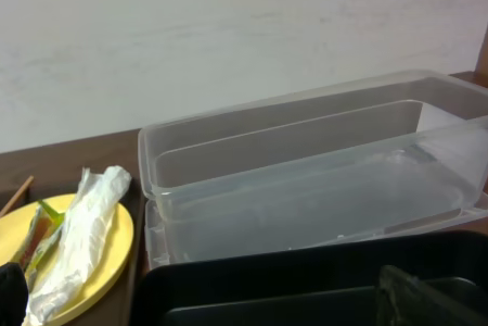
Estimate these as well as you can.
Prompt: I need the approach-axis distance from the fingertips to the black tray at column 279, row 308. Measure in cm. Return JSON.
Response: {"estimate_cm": 13}

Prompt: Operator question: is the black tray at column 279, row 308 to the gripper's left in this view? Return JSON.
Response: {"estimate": false}

